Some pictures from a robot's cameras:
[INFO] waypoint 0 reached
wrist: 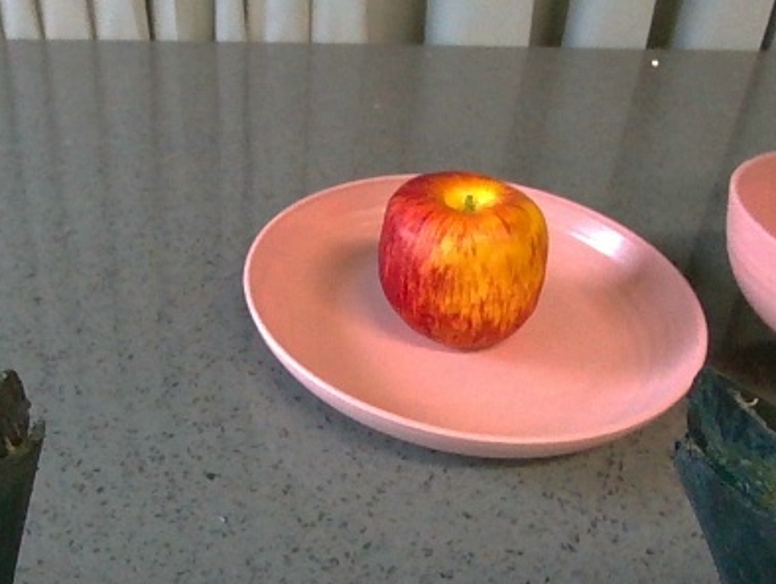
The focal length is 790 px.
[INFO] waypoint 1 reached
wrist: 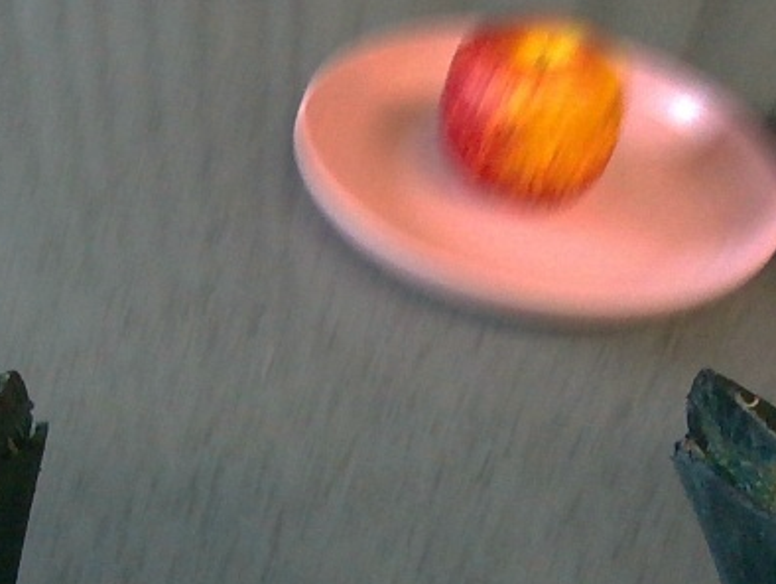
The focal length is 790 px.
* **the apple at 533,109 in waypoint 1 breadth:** 6.7 centimeters
